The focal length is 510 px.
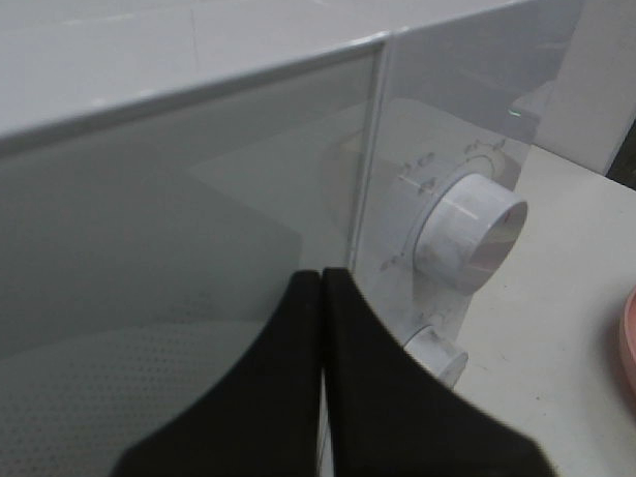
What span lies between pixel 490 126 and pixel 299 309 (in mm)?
94

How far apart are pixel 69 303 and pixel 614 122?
0.579 metres

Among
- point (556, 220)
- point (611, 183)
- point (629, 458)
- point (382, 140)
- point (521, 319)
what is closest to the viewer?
point (382, 140)

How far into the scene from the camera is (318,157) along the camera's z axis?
10.7 centimetres

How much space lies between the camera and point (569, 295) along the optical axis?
409 millimetres

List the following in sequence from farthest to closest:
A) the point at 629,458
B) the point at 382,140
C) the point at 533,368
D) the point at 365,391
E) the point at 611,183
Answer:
1. the point at 611,183
2. the point at 533,368
3. the point at 629,458
4. the point at 382,140
5. the point at 365,391

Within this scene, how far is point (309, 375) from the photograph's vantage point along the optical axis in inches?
3.03

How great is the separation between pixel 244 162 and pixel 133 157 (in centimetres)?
2.1

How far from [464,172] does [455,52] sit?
45 millimetres

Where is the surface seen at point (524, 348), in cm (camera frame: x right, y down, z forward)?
(14.5, 7.6, 36.4)

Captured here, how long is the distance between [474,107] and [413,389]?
0.096 meters

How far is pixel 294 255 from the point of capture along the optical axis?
11.9 centimetres

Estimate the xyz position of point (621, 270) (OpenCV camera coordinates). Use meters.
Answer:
(0.257, 0.027, 0.438)

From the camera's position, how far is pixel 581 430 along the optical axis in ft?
1.038

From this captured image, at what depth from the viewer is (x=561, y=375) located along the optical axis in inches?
13.69

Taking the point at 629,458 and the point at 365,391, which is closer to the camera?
the point at 365,391

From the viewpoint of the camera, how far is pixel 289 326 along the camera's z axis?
9.2 centimetres

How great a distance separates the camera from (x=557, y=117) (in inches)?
22.30

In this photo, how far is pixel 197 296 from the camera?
0.338 ft

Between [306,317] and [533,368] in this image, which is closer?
[306,317]

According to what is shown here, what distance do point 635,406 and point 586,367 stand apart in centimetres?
3.5

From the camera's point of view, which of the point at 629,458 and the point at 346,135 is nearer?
the point at 346,135

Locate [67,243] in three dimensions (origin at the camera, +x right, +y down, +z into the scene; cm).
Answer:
(-3.8, 0.1, 7.8)
